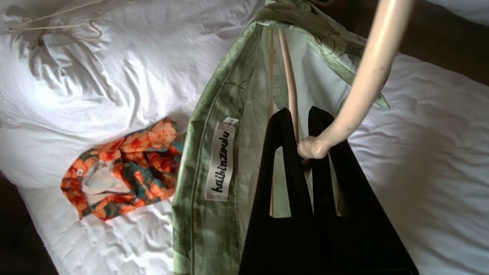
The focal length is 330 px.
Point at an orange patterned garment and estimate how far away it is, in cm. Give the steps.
Location: (121, 174)
Endpoints: (113, 141), (140, 207)
Size in the image = √((140 - 113)² + (207 - 141)²) = 71 px
Actual size ≈ 22.4 cm
Distance = focal length × actual size / size in the image = 330 × 22.4 / 71 = 104.1 cm
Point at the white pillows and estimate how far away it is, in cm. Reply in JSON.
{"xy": [101, 49], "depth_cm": 93.9}
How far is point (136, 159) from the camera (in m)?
0.976
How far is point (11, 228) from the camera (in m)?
1.838
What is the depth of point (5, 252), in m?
1.643
